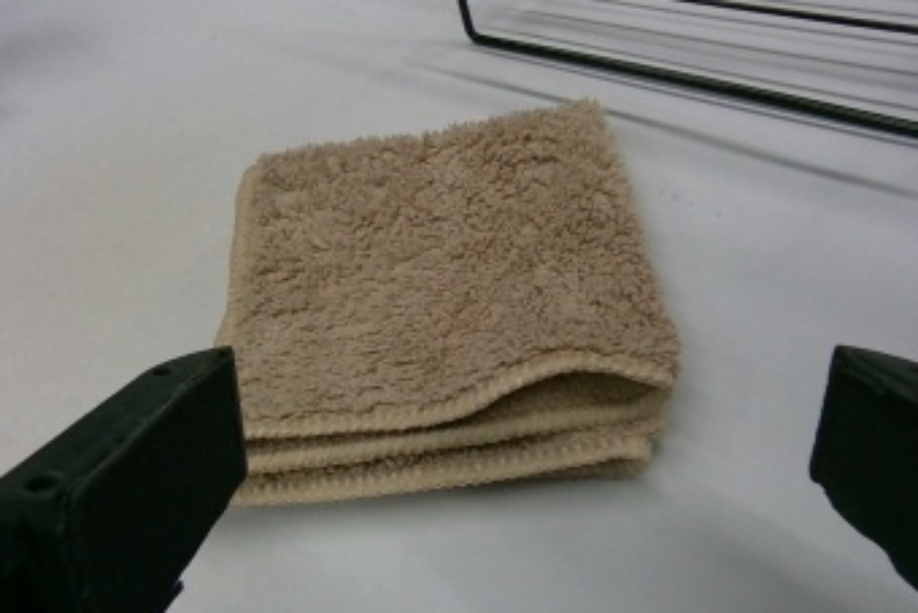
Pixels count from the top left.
**Question:** The beige fleecy cloth at (449,330) — how wide is it in reality? Give it in cm.
**Answer:** 12.0 cm.

**Question:** please estimate depth for the beige fleecy cloth at (449,330)
Give it in cm.
**Answer:** 14.7 cm.

